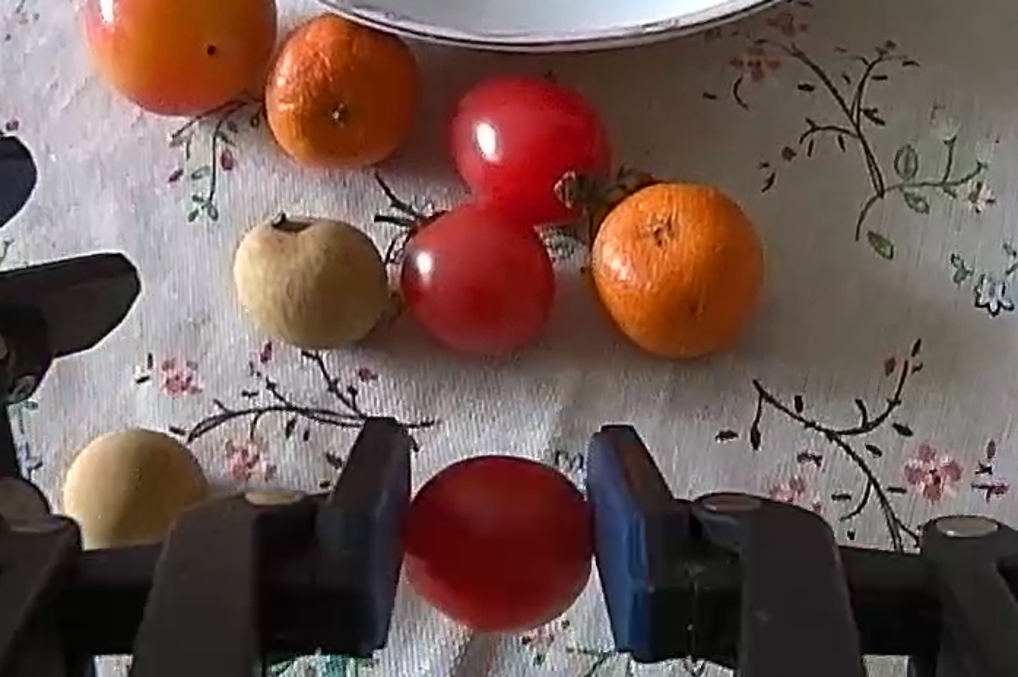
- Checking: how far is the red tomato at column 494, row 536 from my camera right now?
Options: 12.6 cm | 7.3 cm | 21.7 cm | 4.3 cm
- 12.6 cm
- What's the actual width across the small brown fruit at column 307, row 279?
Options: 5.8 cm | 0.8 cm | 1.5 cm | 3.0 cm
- 3.0 cm
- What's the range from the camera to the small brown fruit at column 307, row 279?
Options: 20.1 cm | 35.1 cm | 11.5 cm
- 20.1 cm
